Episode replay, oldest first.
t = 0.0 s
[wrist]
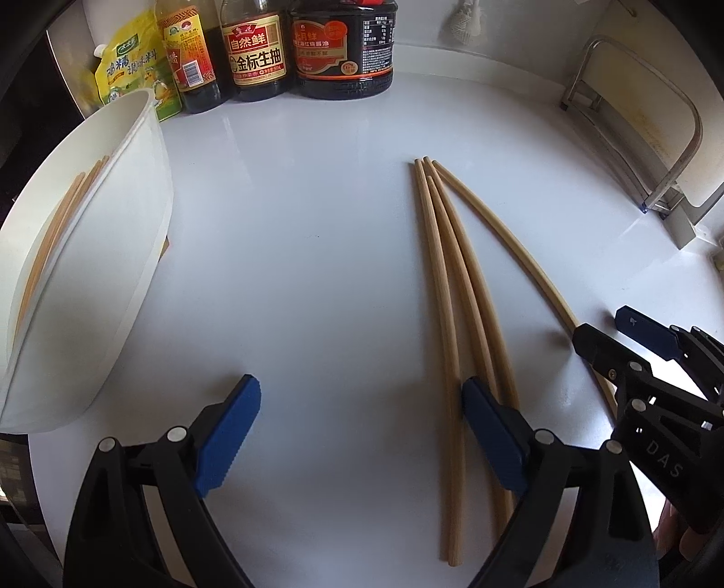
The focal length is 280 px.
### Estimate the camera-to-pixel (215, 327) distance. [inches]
Around 5.0 in.

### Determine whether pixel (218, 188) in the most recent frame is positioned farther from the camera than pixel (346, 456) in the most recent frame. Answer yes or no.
yes

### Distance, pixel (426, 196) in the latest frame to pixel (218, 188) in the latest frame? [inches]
Roughly 5.6 in in a straight line.

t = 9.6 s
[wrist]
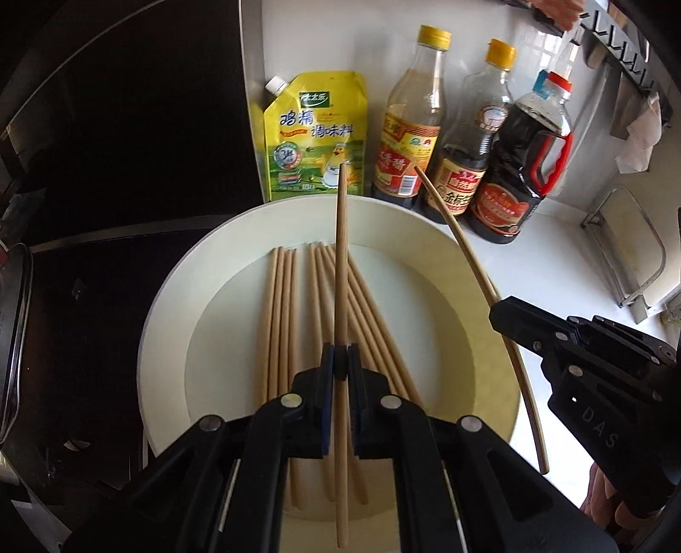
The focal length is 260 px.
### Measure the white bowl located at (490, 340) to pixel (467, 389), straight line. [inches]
Looks like 1.9 in.

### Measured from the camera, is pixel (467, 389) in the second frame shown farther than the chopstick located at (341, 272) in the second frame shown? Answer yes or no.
yes

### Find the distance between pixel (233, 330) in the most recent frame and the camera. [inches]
It's roughly 8.5 in from the lens.

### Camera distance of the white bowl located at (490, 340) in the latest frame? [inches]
It's 7.8 in away.

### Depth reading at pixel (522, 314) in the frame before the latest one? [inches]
Maybe 5.2 in.

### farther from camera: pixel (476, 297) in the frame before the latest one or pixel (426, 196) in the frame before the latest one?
Pixel (426, 196) in the frame before the latest one, it's more distant.

